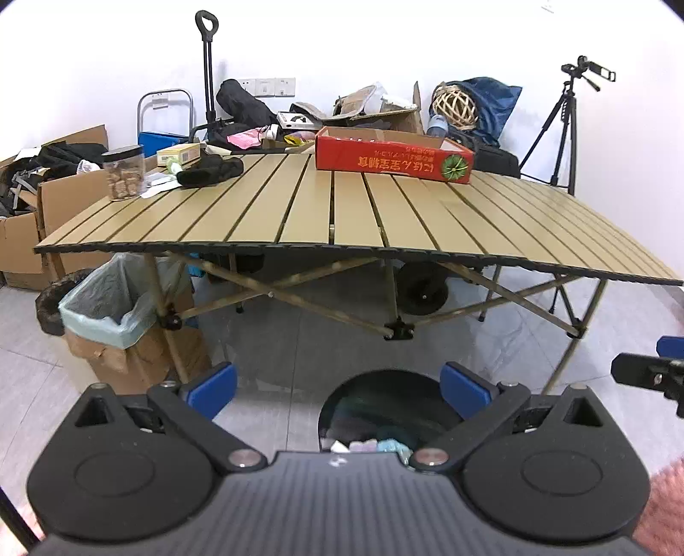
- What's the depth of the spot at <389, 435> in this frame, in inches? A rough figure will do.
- From the viewpoint of this photo, the spot at <389, 435> is 23 inches away.
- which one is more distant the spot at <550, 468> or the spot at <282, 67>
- Of the pair the spot at <550, 468> and the spot at <282, 67>, the one farther out is the spot at <282, 67>.
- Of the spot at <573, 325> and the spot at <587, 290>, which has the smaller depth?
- Between the spot at <573, 325> and the spot at <587, 290>, the one closer to the camera is the spot at <573, 325>.
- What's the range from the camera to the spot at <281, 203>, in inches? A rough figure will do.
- From the viewpoint of this photo, the spot at <281, 203> is 18 inches away.
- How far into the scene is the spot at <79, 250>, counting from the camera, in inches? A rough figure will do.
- As far as I can tell, the spot at <79, 250> is 13 inches from the camera.
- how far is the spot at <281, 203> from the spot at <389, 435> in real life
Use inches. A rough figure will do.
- Measured in 3D, the distance from the spot at <389, 435> to the spot at <281, 203> is 19 inches.
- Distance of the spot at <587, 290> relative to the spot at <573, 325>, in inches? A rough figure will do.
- The spot at <587, 290> lies at a distance from the spot at <573, 325> of about 41 inches.
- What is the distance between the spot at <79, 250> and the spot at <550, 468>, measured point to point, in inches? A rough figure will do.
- The distance separating the spot at <79, 250> and the spot at <550, 468> is roughly 20 inches.
